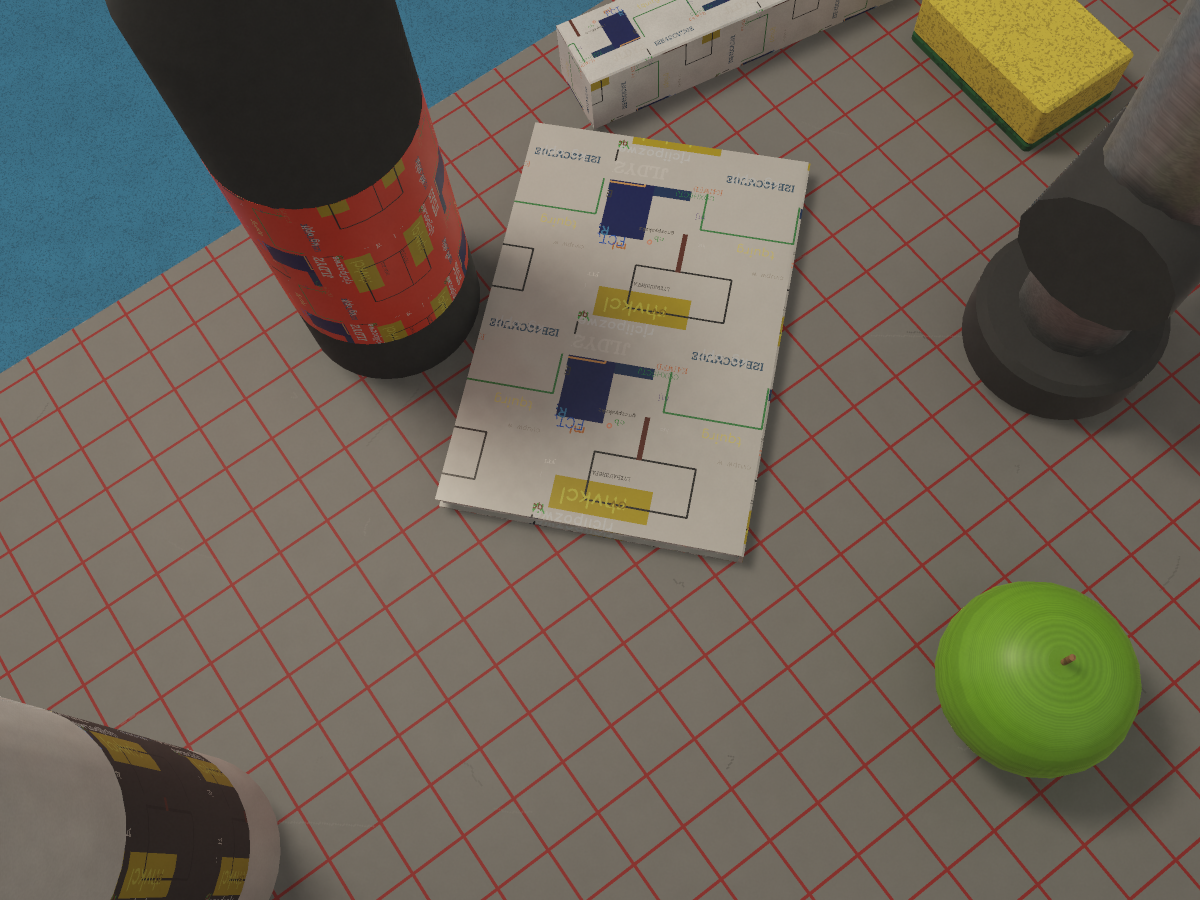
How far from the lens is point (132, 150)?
141.0 centimetres

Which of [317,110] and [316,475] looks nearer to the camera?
[317,110]

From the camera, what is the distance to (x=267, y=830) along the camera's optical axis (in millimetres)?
488

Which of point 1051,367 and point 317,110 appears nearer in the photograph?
point 317,110

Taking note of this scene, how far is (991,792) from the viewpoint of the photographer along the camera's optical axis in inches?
19.50

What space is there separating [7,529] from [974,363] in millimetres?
467

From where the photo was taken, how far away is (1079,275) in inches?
17.96

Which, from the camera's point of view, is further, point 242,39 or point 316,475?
point 316,475

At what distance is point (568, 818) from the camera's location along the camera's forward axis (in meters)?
0.500

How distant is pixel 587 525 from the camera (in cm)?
53.2

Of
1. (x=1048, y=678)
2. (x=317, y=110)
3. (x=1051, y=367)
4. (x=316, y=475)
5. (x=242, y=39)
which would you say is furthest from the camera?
(x=316, y=475)

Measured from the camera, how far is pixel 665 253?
57.9 cm

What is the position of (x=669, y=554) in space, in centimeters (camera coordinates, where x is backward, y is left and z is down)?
(-53.8, -3.2, 4.8)

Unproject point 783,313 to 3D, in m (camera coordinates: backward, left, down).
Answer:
(-0.566, -0.089, -0.066)

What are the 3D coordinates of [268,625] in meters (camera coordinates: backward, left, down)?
(-0.535, 0.152, 0.080)

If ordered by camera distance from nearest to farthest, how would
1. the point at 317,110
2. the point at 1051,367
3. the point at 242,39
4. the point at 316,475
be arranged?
the point at 242,39 → the point at 317,110 → the point at 1051,367 → the point at 316,475

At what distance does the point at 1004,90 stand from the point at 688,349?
0.689ft

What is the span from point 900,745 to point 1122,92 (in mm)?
363

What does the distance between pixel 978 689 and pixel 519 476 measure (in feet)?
0.722

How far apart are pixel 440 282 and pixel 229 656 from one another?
0.195 meters

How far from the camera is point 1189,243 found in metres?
0.420

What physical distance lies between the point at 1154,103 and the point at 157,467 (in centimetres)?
45.3

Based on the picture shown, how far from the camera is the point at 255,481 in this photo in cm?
56.0
